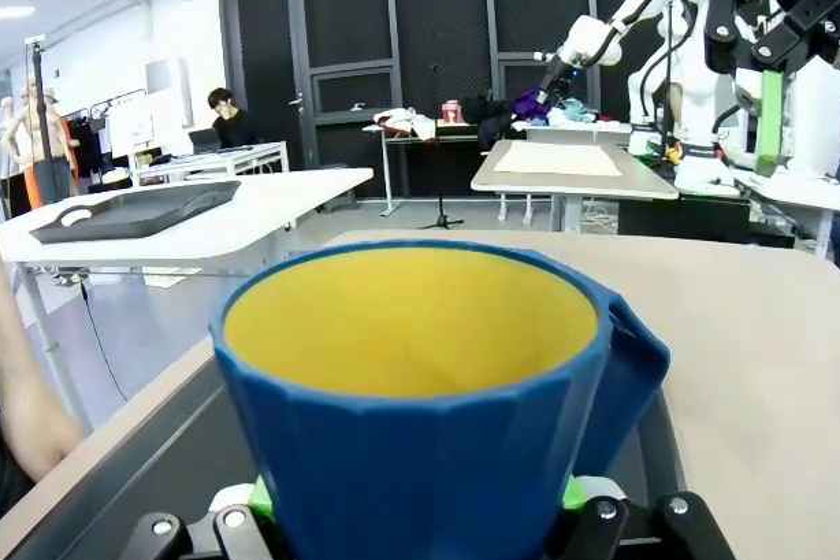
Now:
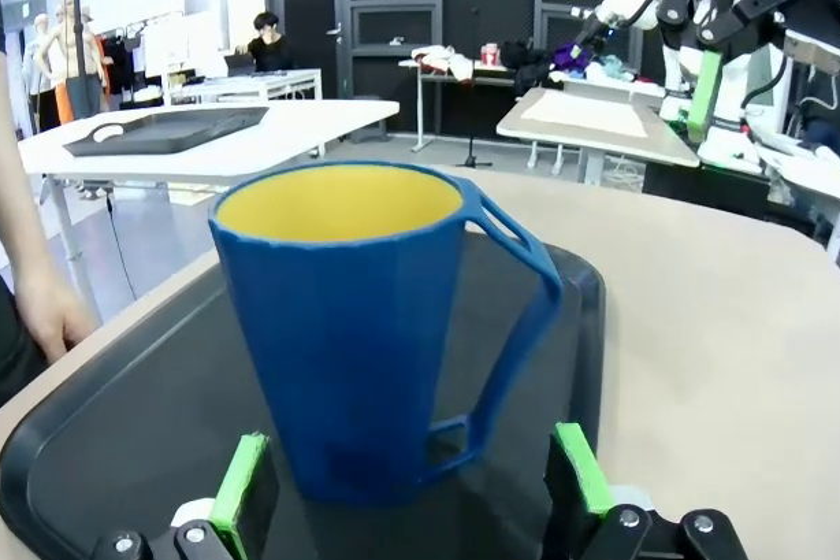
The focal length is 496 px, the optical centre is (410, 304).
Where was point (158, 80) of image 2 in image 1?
[125, 160]
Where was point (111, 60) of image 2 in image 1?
[78, 142]
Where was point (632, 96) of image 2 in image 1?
[596, 136]
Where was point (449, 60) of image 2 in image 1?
[412, 121]
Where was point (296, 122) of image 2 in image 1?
[268, 196]
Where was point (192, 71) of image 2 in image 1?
[158, 150]
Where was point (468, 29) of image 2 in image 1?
[427, 87]
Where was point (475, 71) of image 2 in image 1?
[438, 130]
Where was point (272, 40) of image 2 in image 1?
[230, 115]
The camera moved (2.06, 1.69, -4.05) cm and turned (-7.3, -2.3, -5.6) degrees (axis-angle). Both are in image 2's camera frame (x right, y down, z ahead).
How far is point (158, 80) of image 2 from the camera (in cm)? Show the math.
Same point in image 1: (125, 160)
Lens distortion: too large to triangulate
Estimated depth ≈ 364.6 cm
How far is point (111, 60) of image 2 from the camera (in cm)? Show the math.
Same point in image 1: (78, 142)
Lens distortion: too large to triangulate
Estimated depth ≈ 401.2 cm
